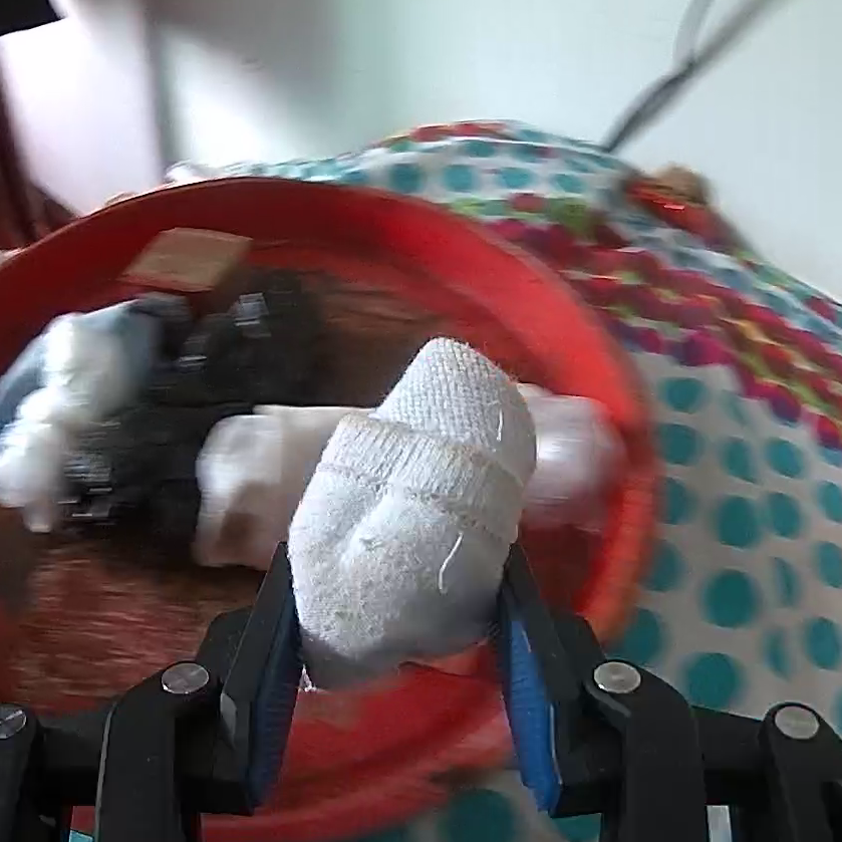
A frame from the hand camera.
If every pixel's x were replaced by width minus x, which side would the cloth near (764, 485) land on, right or left?
Answer:
left
Swinging the camera right or left: which one points it more at the cloth near (764, 485)?
Answer:
right
